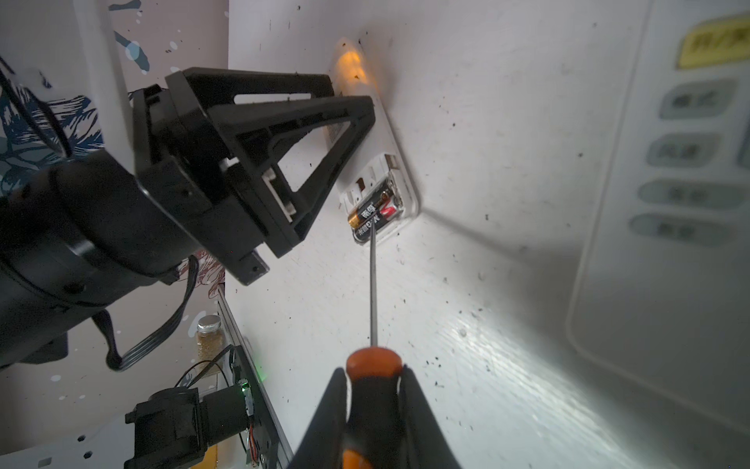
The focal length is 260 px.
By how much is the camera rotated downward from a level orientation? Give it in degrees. 39°
